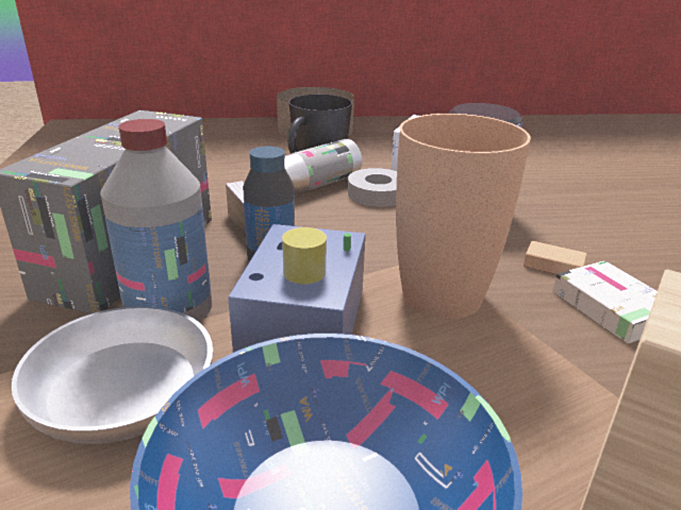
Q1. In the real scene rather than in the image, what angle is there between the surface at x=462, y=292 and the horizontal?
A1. Approximately 81 deg

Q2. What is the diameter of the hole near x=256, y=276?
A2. Approximately 1.1 cm

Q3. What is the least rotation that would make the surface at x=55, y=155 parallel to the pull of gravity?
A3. Approximately 90 deg

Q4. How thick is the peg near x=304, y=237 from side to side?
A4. Approximately 3.0 cm

